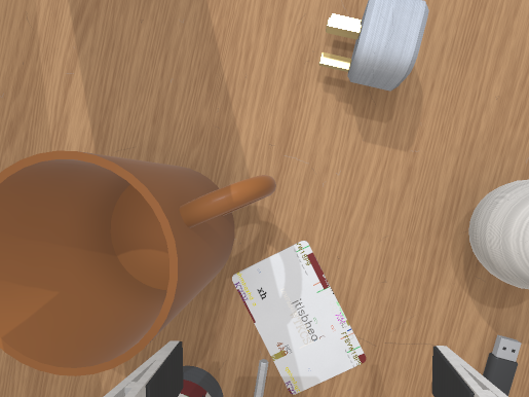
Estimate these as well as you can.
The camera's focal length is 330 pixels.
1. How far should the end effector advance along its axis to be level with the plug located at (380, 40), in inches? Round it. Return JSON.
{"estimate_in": 2}
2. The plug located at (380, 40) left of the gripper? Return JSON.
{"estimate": false}
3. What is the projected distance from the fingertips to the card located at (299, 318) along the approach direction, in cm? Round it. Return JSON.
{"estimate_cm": 9}
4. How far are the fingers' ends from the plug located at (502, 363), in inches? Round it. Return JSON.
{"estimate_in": 6}
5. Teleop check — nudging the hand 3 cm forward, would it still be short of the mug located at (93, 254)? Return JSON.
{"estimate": true}
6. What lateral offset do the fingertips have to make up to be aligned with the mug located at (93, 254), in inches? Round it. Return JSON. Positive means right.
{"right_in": -5}
